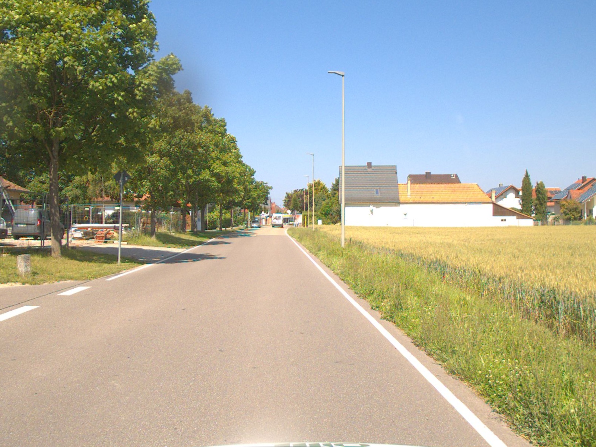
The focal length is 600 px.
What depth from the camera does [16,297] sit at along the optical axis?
11.6 meters

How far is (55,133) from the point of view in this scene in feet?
58.0

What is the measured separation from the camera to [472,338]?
21.2ft

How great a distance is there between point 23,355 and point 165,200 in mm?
28105

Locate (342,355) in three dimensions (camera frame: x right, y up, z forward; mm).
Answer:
(515, -1453, 6955)

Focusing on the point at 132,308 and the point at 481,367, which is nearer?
the point at 481,367

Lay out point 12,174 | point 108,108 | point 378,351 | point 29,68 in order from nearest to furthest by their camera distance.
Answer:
point 378,351 < point 29,68 < point 108,108 < point 12,174

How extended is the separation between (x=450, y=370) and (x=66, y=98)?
16212mm

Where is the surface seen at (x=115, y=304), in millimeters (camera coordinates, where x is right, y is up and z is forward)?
(-3293, -1396, 10837)

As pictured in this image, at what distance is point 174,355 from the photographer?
22.6ft

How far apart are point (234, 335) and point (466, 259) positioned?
7162 millimetres

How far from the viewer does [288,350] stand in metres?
7.16

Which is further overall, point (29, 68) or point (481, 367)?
point (29, 68)

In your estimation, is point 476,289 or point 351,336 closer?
point 351,336

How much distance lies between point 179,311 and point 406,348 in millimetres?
4306

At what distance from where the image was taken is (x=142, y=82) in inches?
729

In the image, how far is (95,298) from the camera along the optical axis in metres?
11.6

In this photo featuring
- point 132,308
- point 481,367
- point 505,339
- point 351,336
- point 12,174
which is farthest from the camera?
point 12,174

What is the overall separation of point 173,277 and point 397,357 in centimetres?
1023

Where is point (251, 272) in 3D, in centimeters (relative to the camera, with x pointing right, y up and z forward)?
(-139, -140, 1786)

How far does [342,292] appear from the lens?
43.4 ft

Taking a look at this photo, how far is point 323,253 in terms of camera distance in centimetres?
2518

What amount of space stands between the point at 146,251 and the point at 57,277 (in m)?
12.7
